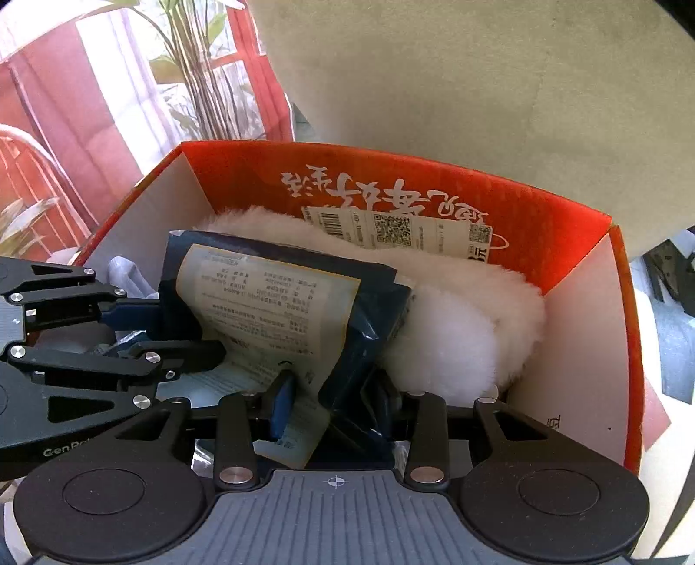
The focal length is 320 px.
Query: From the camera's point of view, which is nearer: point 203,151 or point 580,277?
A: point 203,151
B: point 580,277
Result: B
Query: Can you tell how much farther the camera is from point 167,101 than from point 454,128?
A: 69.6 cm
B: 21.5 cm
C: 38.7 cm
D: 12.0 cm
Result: B
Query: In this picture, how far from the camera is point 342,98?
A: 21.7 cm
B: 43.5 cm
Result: A
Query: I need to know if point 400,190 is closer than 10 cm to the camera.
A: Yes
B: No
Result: B
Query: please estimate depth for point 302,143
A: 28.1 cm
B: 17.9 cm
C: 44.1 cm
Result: B
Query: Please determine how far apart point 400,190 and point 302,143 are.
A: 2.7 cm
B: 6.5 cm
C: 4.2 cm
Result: B
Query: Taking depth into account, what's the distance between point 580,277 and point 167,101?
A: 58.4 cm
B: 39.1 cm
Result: A
